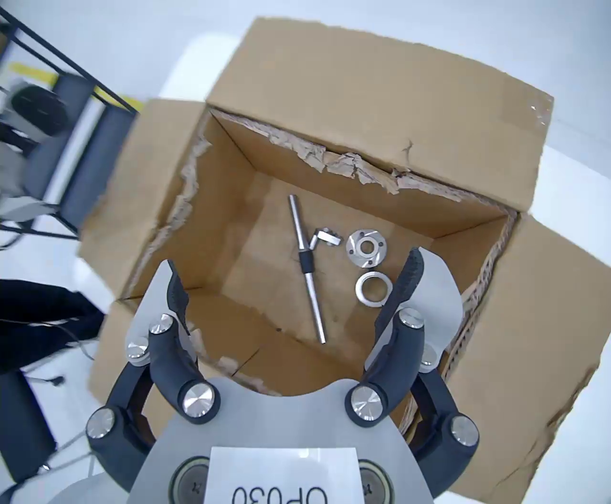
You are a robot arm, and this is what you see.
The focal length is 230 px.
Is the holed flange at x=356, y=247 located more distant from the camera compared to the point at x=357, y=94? yes
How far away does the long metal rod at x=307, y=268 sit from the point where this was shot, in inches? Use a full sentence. The estimated depth of the long metal rod at x=307, y=268 from the camera is 13 in.
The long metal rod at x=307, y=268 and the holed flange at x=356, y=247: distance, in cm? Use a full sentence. The 3D distance between the long metal rod at x=307, y=268 and the holed flange at x=356, y=247 comes to 8 cm.
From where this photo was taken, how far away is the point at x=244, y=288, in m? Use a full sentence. Seen from the camera, the point at x=244, y=288 lies at a depth of 0.37 m.
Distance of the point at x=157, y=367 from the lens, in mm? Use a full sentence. In camera coordinates, the point at x=157, y=367 has a depth of 71 mm.
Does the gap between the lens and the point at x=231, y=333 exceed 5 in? yes
